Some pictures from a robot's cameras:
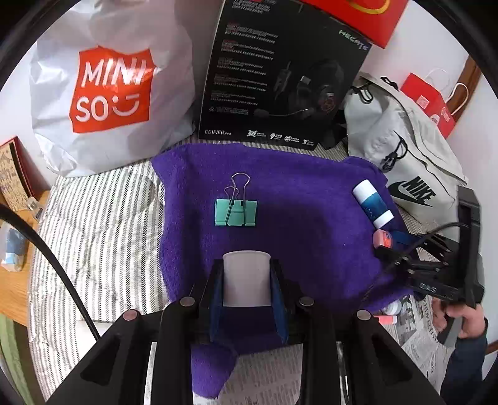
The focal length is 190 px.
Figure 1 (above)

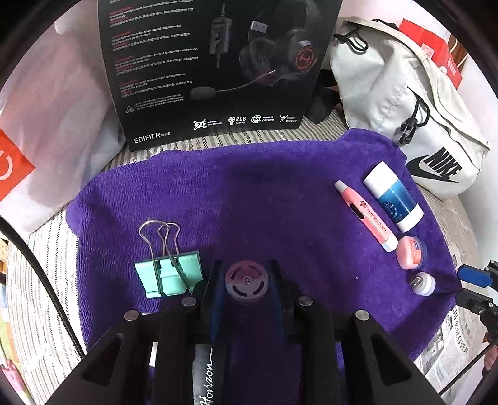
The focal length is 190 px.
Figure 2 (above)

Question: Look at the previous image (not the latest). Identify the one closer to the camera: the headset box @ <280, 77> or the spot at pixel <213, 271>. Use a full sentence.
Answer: For the headset box @ <280, 77> versus the spot at pixel <213, 271>, closer to the camera is the spot at pixel <213, 271>.

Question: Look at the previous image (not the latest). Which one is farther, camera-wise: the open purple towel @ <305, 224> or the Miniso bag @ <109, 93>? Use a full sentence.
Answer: Of the open purple towel @ <305, 224> and the Miniso bag @ <109, 93>, the camera is farther from the open purple towel.

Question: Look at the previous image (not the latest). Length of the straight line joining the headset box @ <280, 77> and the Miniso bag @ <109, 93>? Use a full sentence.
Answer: The real-world distance between the headset box @ <280, 77> and the Miniso bag @ <109, 93> is approximately 20.2 centimetres.

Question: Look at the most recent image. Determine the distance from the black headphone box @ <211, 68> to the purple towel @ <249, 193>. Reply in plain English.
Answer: Straight-line distance, the black headphone box @ <211, 68> to the purple towel @ <249, 193>: 11.8 centimetres.

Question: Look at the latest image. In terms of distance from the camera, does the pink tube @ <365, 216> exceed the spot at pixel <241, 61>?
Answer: yes

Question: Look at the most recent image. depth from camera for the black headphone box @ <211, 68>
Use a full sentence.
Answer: Measured from the camera, the black headphone box @ <211, 68> is 12.8 centimetres away.

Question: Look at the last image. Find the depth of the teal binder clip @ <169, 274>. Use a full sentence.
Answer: The distance from the camera to the teal binder clip @ <169, 274> is 10.7 centimetres.

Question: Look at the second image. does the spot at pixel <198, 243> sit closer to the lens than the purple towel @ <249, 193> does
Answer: yes

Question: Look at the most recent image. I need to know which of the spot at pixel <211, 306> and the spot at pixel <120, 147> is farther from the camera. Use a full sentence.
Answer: Seen from the camera, of the spot at pixel <211, 306> and the spot at pixel <120, 147> the further one is the spot at pixel <120, 147>.

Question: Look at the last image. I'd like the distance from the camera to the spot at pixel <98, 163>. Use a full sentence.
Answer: The distance between the lens and the spot at pixel <98, 163> is 14.5 centimetres.

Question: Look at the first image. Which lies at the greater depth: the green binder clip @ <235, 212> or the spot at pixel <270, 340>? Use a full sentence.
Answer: Of the two, the green binder clip @ <235, 212> and the spot at pixel <270, 340>, the farther is the green binder clip @ <235, 212>.

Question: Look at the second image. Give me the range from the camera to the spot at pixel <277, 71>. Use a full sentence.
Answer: The camera is separated from the spot at pixel <277, 71> by 14.6 centimetres.

